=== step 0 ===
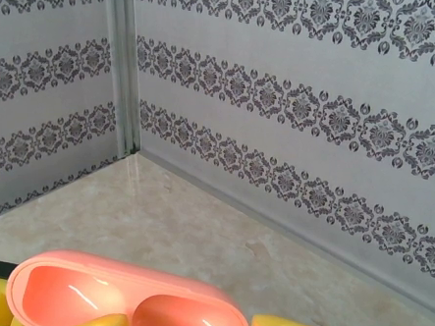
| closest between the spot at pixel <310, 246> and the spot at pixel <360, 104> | spot at pixel <360, 104> |
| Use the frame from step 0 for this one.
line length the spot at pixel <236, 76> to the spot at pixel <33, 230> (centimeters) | 42.1 |
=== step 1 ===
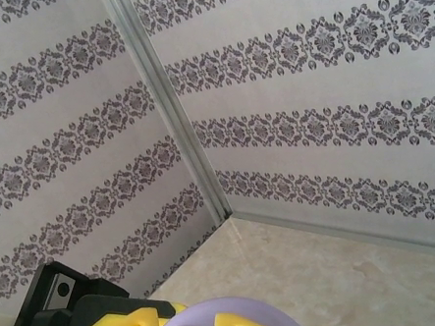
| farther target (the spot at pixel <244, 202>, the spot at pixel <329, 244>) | spot at pixel <244, 202> |
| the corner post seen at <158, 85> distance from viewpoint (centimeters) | 84.5 |
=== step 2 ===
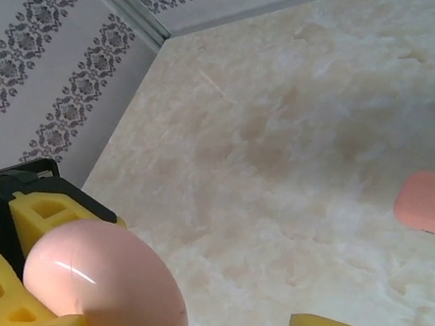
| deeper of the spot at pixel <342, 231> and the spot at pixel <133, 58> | spot at pixel <133, 58> |
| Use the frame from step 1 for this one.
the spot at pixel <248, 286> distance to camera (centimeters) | 69.4 |
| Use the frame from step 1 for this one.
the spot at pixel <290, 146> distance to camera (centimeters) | 72.2 |
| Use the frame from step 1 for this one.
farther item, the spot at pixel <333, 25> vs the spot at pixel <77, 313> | spot at pixel <333, 25> |
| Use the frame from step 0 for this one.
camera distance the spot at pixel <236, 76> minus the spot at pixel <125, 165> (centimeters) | -15.3 |
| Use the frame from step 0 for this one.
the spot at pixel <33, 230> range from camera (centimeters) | 61.3 |
